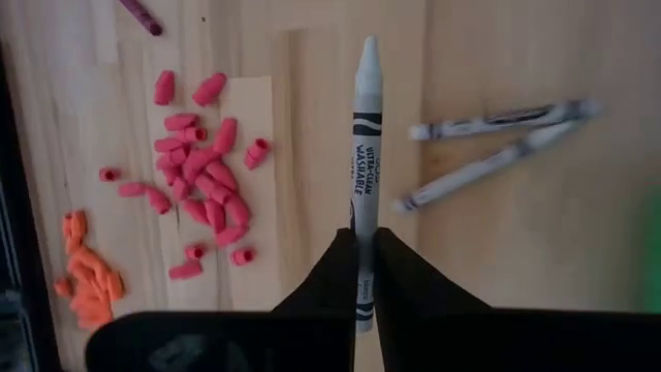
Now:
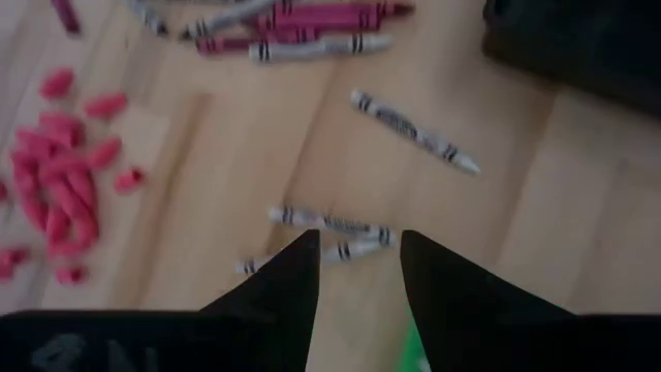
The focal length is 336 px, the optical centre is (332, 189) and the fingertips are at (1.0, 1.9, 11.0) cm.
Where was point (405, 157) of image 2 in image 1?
out of view
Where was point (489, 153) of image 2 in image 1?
out of view
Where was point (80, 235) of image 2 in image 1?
[236, 218]
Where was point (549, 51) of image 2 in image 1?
out of view
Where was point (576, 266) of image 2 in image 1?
out of view
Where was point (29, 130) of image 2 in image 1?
[162, 140]
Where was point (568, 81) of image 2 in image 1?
out of view
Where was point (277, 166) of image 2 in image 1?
[402, 80]
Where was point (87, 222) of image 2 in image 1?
[237, 205]
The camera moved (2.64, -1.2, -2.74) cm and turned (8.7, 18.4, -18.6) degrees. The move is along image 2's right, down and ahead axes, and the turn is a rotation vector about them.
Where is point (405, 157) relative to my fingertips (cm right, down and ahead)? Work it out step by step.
In image 1: out of view, so can't triangulate
Depth: about 21.2 cm
Right of the camera = (x - centre x) * depth / focal length = (405 - 332) * 21.2 / 336 = 4.6 cm
Down from the camera = (y - centre y) * depth / focal length = (157 - 189) * 21.2 / 336 = -2.0 cm
From the fingertips = (right, down, depth) - fingertips = (4.6, -2.0, 21.2) - (1.0, 1.9, 11.0) = (3.6, -3.9, 10.2) cm
Would closing now pinch that exact spot? no
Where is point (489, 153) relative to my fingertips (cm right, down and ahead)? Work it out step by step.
In image 1: out of view, so can't triangulate
Depth: about 20.7 cm
Right of the camera = (x - centre x) * depth / focal length = (489 - 332) * 20.7 / 336 = 9.7 cm
Down from the camera = (y - centre y) * depth / focal length = (153 - 189) * 20.7 / 336 = -2.2 cm
From the fingertips = (right, down, depth) - fingertips = (9.7, -2.2, 20.7) - (1.0, 1.9, 11.0) = (8.7, -4.1, 9.7) cm
Would closing now pinch that exact spot? no
